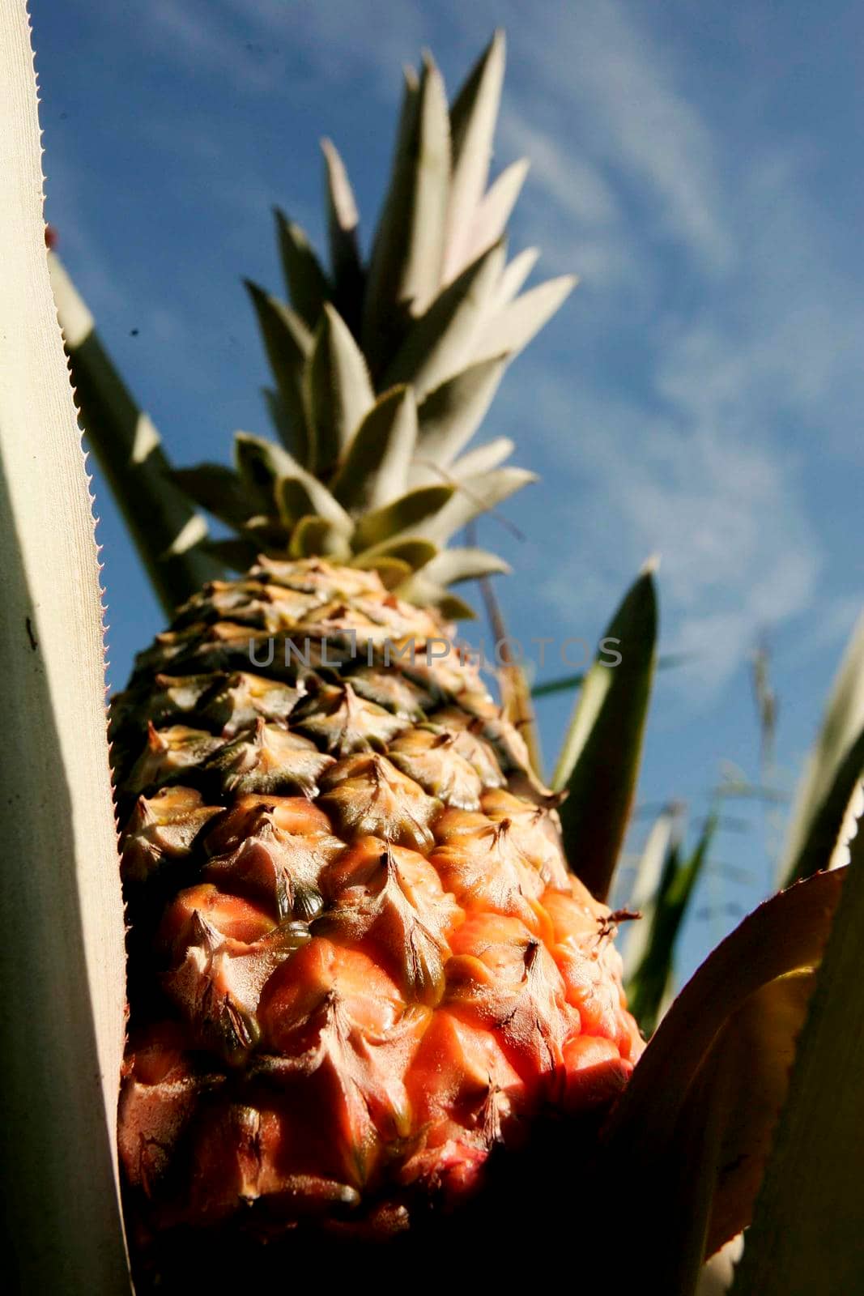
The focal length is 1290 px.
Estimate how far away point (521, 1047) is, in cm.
27.5
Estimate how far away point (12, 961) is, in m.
0.22
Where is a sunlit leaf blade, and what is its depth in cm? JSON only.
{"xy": [717, 1080], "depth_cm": 25.3}
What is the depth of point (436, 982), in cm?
28.1
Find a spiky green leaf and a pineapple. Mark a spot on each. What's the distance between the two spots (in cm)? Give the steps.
Spiky green leaf: at (609, 738), depth ≈ 39.6 cm
Pineapple: at (356, 761), depth ≈ 33.1 cm
Offset across the image ≈ 7.4 cm
Depth offset = 39.6 - 33.1 = 6.5 cm
Straight-line distance = √(offset across the image² + depth offset²) = √(7.4² + 6.5²) = 9.8 cm
